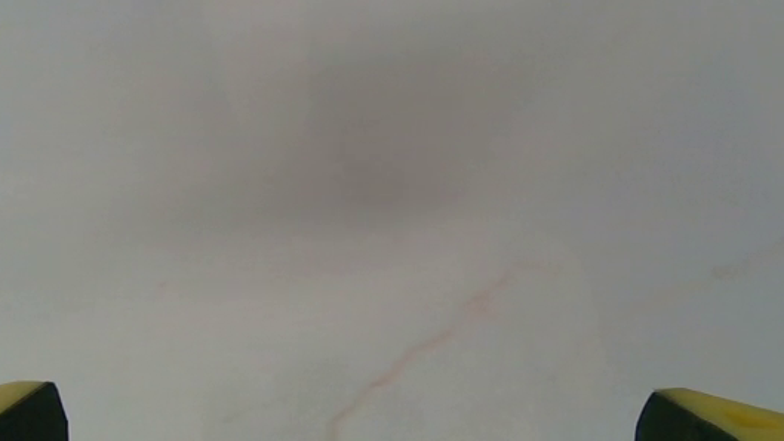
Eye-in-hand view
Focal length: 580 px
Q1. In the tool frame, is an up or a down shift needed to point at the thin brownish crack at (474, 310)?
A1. down

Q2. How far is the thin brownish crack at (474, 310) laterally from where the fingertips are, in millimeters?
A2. 54 millimeters right

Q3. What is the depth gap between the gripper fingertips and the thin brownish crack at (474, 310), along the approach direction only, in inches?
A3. 5.3 inches

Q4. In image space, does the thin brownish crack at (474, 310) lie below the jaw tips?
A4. no

